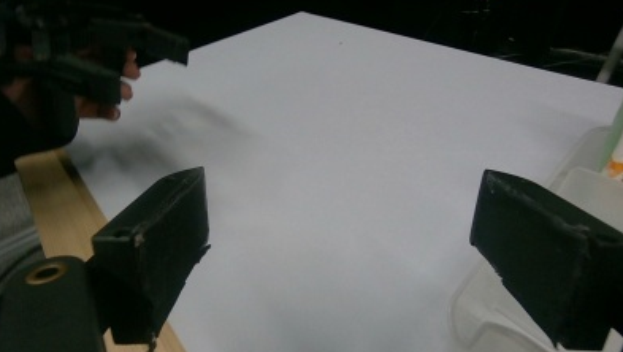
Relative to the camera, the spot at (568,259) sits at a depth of 6.6 cm.
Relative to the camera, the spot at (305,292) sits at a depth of 22.9 cm.
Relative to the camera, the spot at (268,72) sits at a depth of 50.4 cm.
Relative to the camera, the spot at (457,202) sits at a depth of 27.9 cm.
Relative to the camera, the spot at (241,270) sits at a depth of 24.6 cm.
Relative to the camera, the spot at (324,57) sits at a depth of 52.6 cm.
